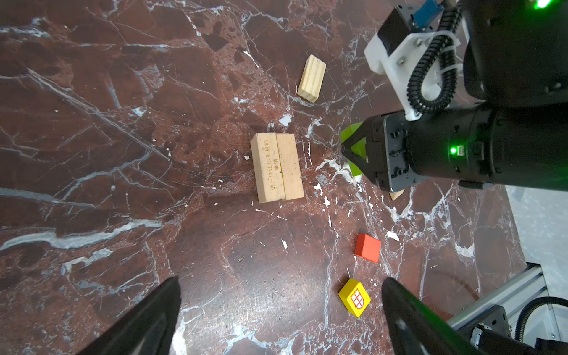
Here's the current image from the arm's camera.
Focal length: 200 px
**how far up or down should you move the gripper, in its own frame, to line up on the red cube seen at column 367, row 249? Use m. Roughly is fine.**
down 0.13

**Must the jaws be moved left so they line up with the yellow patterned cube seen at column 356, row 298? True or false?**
False.

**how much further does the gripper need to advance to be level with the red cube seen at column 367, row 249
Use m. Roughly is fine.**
0.15

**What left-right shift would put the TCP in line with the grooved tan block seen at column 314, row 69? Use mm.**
right 52

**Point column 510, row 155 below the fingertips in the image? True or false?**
False.

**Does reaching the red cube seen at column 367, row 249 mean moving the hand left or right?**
right

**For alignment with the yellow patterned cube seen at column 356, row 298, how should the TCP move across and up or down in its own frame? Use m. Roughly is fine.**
right 0.10 / down 0.16

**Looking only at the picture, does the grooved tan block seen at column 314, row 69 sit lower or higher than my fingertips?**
Higher.

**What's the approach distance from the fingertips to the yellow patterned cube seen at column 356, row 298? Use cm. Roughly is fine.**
10

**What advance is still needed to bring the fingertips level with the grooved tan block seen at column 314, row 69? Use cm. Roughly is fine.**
27

